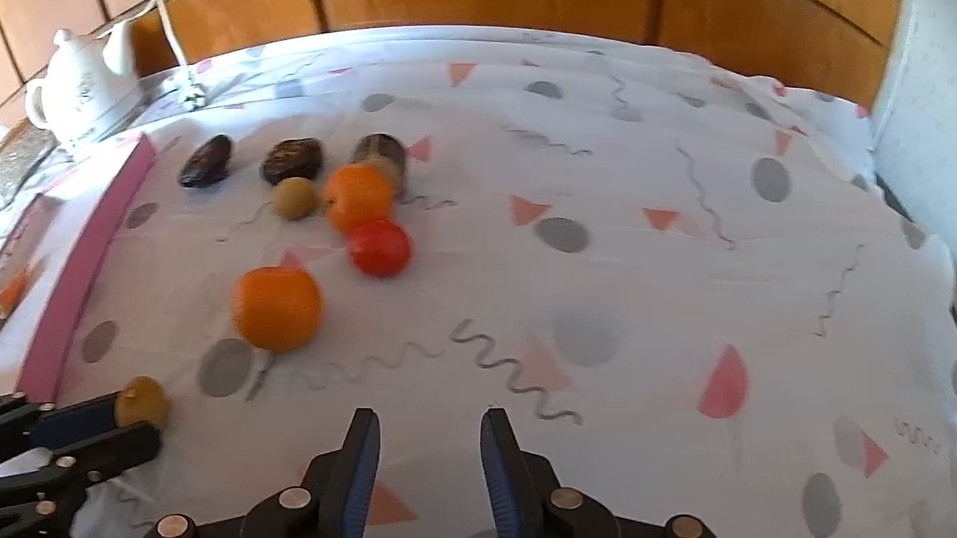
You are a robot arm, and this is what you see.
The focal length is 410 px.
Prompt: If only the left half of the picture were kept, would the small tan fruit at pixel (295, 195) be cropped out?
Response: No.

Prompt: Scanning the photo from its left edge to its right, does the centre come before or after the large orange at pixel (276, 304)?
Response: After.

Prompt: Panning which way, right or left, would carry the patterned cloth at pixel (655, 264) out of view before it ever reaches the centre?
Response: Left.

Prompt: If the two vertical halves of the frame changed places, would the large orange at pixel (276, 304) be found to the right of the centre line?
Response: Yes.

